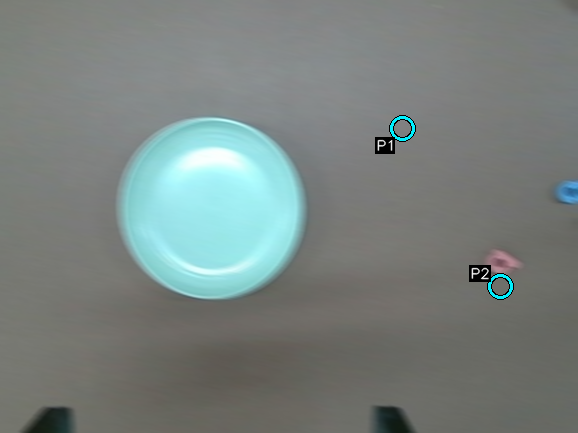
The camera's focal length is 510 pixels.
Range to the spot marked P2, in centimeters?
60.2
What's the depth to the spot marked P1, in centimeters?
58.0
